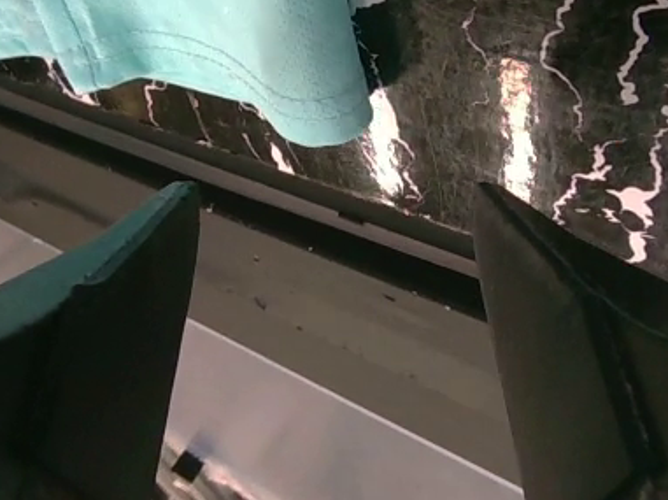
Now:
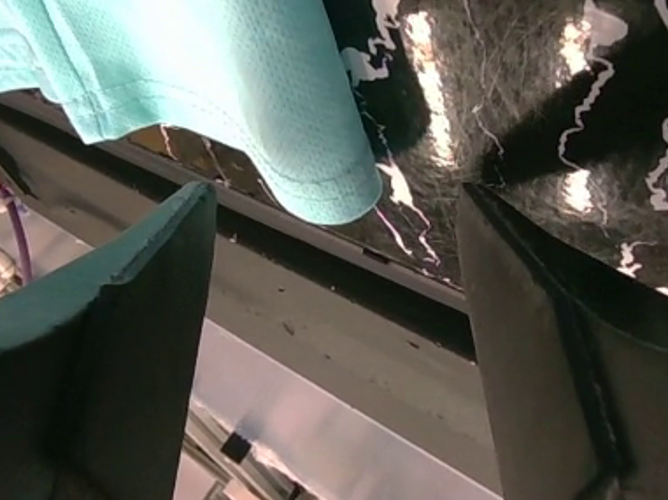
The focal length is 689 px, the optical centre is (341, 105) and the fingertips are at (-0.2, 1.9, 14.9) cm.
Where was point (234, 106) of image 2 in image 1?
[236, 35]
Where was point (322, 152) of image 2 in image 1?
[324, 70]
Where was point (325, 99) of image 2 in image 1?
[330, 16]
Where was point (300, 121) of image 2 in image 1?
[307, 36]
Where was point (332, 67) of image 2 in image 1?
out of view
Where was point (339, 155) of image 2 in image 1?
[339, 74]
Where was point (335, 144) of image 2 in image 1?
[336, 63]
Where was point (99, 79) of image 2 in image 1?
[95, 28]
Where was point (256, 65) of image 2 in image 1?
out of view
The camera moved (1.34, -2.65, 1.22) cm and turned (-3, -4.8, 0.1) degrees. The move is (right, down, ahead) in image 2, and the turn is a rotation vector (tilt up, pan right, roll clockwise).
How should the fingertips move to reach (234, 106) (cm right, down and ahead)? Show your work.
Same point in image 1: (236, 35)
Lens distortion: small
With the camera's turn undone = (236, 35) rotated by (3, 4.8, -0.1) degrees = (294, -1)
Disparity in y = -1 − 106 = -107 px
Pixels from centre = -1 − 105 = -106 px
Depth = (focal length × move down − pixels from centre × move ahead) ÷ disparity = (689 × (-2.65) − (-106) × 1.22) ÷ (-107) = (-1825.85 − (-129.32)) ÷ (-107) = -1696.53 ÷ (-107) = 15.9 cm
Right of the camera = (x − centre x) × depth ÷ focal length = (234 − 341) × 15.9 ÷ 689 = -2.5 cm
Down from the camera = (y − centre y) × depth ÷ focal length = (106 − 105) × 15.9 ÷ 689 = 0.0 cm
Offset = (right, down, depth) − fingertips = (-2.5, 0.0, 15.9) − (-0.2, 1.9, 14.9) = (-2.3, -1.9, 1.0) cm
Between the fingers? no
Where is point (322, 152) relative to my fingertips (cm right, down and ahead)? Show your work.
Same point in image 1: (324, 70)
Lens distortion: small
With the camera's turn undone = (324, 70) rotated by (3, 4.8, -0.1) degrees = (382, 34)
Disparity in y = 34 − 152 = -118 px
Pixels from centre = 34 − 105 = -71 px
Depth = (focal length × move down − pixels from centre × move ahead) ÷ disparity = (689 × (-2.65) − (-71) × 1.22) ÷ (-118) = (-1825.85 − (-86.62)) ÷ (-118) = -1739.23 ÷ (-118) = 14.7 cm
Right of the camera = (x − centre x) × depth ÷ focal length = (322 − 341) × 14.7 ÷ 689 = -0.4 cm
Down from the camera = (y − centre y) × depth ÷ focal length = (152 − 105) × 14.7 ÷ 689 = 1.0 cm
Offset = (right, down, depth) − fingertips = (-0.4, 1.0, 14.7) − (-0.2, 1.9, 14.9) = (-0.2, -0.9, -0.2) cm
Between the fingers? maybe
